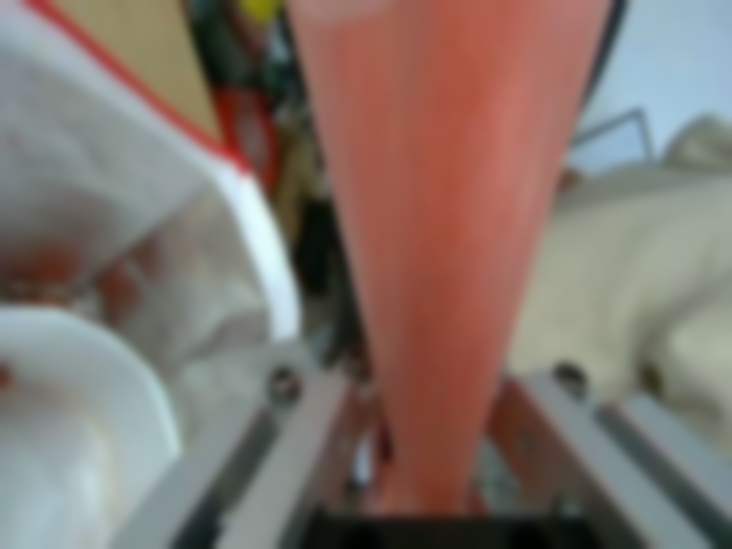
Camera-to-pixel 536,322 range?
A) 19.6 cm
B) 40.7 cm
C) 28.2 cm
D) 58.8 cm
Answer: D)
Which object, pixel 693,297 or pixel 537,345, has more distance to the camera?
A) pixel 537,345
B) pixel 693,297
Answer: A)
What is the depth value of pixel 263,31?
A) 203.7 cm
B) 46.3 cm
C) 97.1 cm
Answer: C)
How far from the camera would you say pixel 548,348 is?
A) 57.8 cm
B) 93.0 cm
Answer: A)
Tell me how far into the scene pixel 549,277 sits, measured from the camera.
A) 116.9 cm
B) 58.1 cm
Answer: B)
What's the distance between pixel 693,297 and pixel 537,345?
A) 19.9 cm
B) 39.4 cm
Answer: A)
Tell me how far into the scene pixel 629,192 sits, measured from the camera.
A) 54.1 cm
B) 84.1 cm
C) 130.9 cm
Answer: A)
